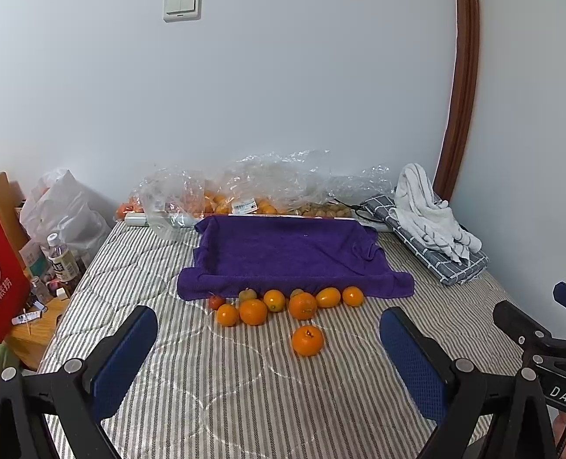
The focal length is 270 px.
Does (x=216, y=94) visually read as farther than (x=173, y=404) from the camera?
Yes

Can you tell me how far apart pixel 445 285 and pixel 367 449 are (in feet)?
1.260

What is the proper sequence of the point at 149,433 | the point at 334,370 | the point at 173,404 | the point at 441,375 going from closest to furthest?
the point at 441,375, the point at 149,433, the point at 173,404, the point at 334,370

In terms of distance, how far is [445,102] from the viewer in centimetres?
66.1

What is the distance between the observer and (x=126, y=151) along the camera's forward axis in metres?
0.599

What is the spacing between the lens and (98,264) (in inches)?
17.00

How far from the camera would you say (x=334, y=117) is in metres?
0.647

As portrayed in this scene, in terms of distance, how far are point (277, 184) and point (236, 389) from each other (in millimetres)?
491

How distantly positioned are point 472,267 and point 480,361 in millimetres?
259

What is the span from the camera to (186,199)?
1.903ft

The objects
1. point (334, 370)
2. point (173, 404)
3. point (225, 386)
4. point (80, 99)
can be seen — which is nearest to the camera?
point (173, 404)

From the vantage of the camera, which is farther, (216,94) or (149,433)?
(216,94)

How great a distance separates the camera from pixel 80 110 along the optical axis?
0.508m

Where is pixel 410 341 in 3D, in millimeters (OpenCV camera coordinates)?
(48, 41, 86)

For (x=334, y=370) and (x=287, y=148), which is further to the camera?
(x=287, y=148)

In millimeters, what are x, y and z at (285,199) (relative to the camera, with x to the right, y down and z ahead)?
(7, -71, 644)

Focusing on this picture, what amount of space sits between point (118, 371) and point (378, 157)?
779 millimetres

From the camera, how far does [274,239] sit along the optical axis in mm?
563

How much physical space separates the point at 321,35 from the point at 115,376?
711 millimetres

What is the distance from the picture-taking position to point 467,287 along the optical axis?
47.1cm

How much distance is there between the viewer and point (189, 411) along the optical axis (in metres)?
0.235

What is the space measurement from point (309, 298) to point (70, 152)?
0.729m

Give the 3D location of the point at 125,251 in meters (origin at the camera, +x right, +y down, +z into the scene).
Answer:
(-0.319, 0.045, 0.479)
